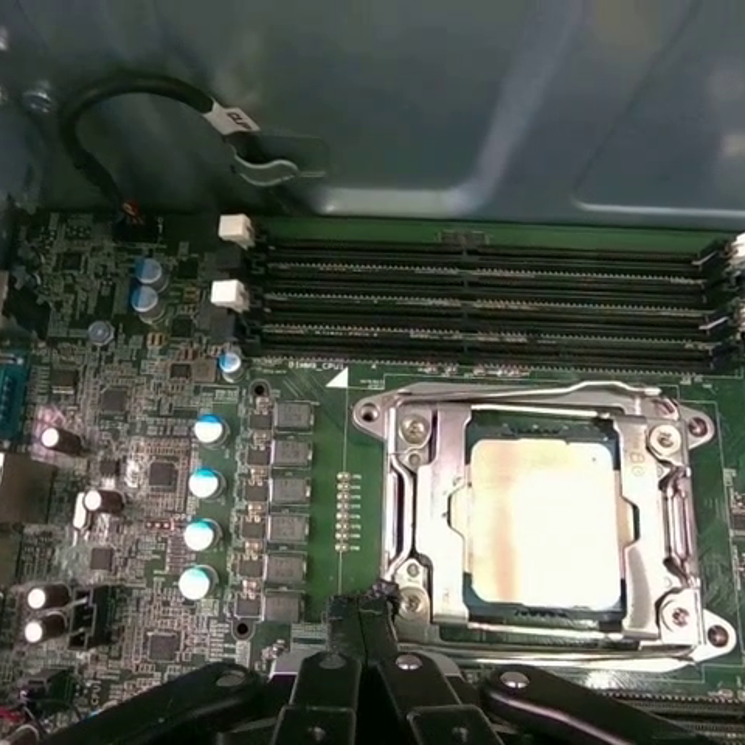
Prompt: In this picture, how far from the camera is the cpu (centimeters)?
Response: around 16.4 centimetres

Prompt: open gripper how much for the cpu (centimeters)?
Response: around 4.4 centimetres

